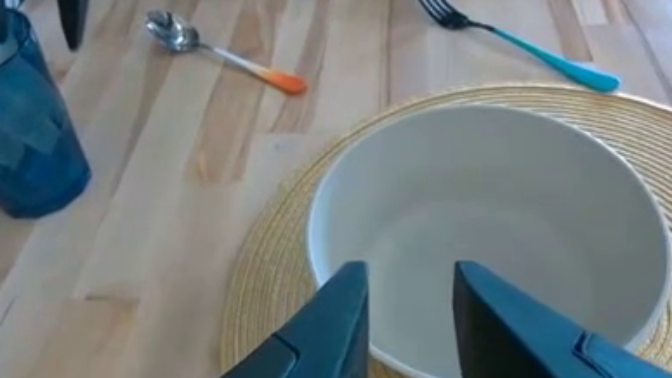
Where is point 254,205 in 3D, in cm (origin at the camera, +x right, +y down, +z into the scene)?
(-5.3, 1.1, 37.3)

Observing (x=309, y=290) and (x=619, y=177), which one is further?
(x=309, y=290)

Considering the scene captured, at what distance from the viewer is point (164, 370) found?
30.2 centimetres

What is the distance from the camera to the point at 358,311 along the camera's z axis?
0.08 metres

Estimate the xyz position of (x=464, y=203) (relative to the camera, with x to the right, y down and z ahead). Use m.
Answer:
(0.079, 0.009, 0.341)

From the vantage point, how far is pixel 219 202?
1.243 feet

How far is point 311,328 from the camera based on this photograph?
0.250 ft

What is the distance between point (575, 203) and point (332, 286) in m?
0.25

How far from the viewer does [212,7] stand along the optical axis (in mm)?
548

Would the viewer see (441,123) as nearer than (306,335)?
No

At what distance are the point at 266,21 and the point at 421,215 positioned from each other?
275 millimetres

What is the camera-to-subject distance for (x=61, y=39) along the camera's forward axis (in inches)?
21.07

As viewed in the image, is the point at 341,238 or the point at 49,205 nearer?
the point at 341,238

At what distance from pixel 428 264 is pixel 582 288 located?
0.278ft

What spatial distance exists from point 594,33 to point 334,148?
25.0 cm

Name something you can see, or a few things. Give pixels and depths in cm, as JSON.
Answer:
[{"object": "orange-handled spoon", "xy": [224, 52], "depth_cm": 48.8}, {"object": "teal-handled fork", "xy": [589, 75], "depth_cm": 42.0}]

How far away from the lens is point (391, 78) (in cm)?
45.0

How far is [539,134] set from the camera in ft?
1.01
